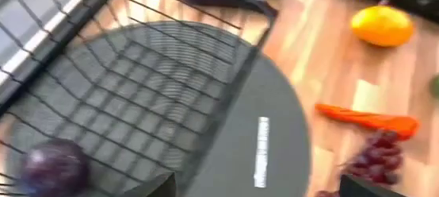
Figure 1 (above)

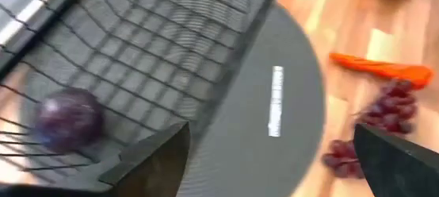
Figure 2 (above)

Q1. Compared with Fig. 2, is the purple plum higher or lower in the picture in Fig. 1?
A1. lower

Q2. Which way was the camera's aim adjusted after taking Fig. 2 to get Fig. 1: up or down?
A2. up

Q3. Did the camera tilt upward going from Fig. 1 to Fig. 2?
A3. no

